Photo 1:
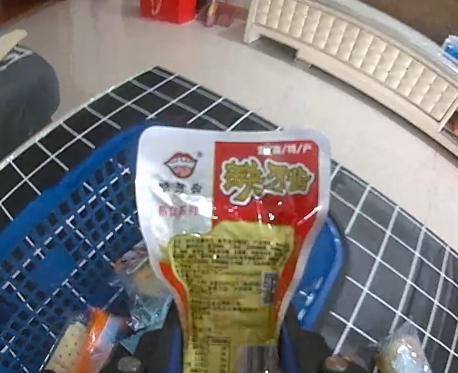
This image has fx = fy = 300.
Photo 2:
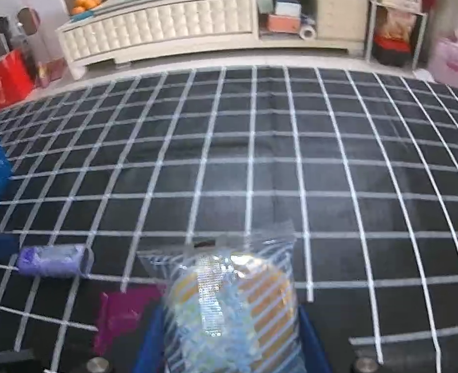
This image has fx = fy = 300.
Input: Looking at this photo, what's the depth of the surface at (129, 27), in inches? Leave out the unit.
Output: 56.5
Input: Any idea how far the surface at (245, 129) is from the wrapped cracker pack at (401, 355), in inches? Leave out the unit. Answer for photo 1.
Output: 13.2
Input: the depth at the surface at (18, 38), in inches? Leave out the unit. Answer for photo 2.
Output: 62.4
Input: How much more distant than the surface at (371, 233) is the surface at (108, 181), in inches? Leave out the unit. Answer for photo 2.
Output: 3.4
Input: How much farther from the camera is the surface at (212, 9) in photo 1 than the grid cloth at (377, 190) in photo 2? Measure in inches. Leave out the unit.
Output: 54.3
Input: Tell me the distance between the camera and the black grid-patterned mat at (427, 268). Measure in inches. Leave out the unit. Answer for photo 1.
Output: 12.3
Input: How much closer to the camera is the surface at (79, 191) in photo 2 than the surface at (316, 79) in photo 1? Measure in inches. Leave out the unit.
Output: 41.9
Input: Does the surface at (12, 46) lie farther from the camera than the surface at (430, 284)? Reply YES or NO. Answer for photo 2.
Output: YES
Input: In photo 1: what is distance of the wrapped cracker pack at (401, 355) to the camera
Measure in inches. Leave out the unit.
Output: 8.7
